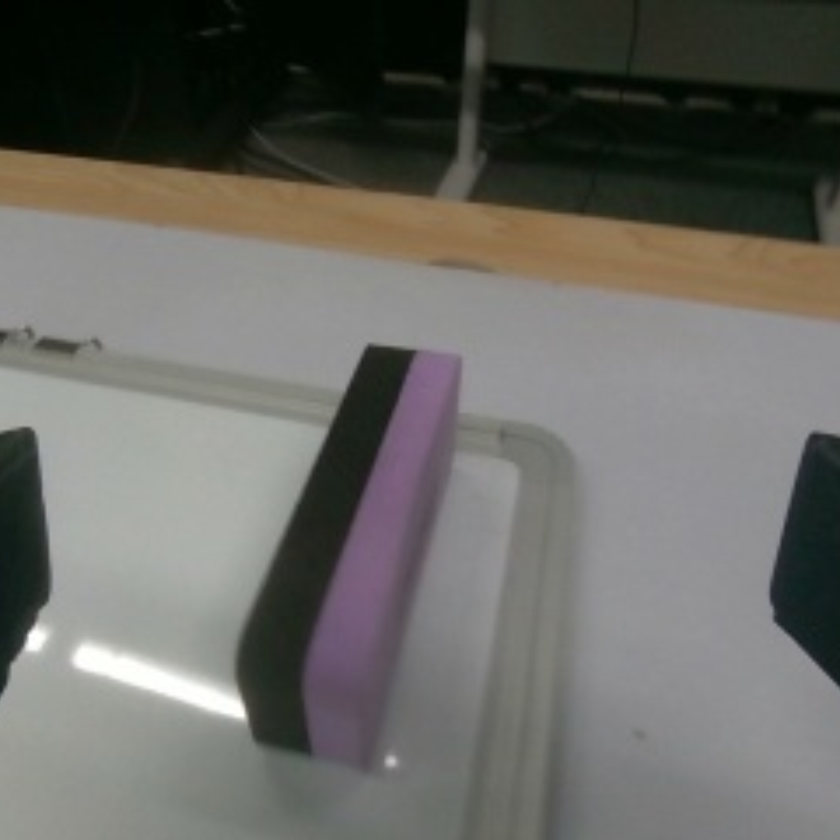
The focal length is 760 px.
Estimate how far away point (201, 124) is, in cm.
164.7
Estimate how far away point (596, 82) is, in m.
1.60
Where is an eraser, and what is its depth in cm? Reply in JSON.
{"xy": [323, 628], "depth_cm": 15.7}
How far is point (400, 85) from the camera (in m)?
2.02
